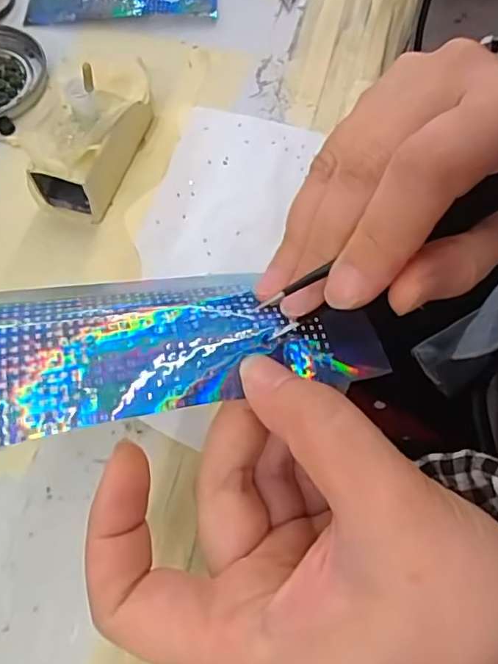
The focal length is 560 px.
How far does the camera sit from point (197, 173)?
293 millimetres

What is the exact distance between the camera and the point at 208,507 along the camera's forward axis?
16.7 centimetres

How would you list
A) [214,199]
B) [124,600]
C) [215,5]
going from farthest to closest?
[215,5], [214,199], [124,600]

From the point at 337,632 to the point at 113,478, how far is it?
0.223 ft

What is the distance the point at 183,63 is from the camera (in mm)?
327

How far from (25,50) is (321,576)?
335mm

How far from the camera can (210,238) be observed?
0.277 meters

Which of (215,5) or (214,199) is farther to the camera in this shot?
(215,5)

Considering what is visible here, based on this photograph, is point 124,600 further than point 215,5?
No

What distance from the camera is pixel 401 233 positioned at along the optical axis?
13.9 centimetres

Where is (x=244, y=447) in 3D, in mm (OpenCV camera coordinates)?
(0, 33, 168)

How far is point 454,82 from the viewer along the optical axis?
0.500 feet

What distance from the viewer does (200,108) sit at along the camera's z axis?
1.018ft

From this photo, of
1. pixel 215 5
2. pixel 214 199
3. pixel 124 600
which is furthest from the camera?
pixel 215 5

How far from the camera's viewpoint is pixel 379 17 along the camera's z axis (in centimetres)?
33.7

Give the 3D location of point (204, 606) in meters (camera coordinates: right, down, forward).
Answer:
(-0.010, 0.067, 0.147)

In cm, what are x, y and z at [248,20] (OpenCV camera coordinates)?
(0.1, -20.2, 34.2)

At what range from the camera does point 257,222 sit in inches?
10.95

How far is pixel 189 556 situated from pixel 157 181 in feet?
0.598

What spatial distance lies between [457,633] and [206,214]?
21.1 centimetres

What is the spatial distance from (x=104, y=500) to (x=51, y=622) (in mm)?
89

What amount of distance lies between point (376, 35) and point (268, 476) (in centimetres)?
28.9
